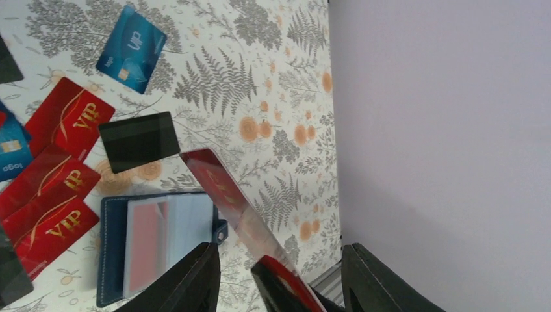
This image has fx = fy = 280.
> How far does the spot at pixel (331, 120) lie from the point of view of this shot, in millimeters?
About 673 mm.
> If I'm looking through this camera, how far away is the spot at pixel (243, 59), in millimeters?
About 451 mm.
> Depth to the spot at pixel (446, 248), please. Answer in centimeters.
About 61.1 cm.
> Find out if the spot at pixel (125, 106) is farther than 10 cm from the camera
Yes.
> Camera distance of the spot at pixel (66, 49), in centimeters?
About 26.6 cm.
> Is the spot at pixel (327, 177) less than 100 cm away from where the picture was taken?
Yes.
